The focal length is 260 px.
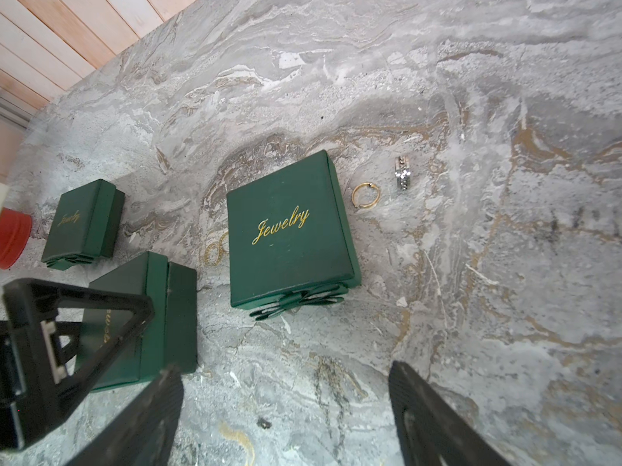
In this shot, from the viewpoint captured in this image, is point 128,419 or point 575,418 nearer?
point 128,419

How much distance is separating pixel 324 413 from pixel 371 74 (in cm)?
24.9

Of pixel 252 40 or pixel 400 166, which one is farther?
pixel 252 40

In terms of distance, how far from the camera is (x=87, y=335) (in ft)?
0.612

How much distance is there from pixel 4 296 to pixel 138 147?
29.0 cm

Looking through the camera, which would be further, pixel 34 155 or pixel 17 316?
pixel 34 155

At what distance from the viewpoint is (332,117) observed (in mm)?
234

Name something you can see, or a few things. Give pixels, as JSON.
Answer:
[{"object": "glinting silver ring", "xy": [402, 173]}]

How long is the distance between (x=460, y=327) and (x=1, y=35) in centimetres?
83.0

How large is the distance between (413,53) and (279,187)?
0.157 meters

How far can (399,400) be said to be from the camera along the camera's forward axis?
93 mm

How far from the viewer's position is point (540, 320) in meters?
0.146

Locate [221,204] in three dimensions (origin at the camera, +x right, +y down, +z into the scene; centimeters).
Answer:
(-9.0, -2.6, 25.3)

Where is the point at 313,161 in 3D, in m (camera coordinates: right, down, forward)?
(0.001, -0.047, 0.184)

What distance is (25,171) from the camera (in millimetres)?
479

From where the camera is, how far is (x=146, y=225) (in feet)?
0.938

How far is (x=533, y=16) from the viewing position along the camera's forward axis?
196 mm

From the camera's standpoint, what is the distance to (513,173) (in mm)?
171
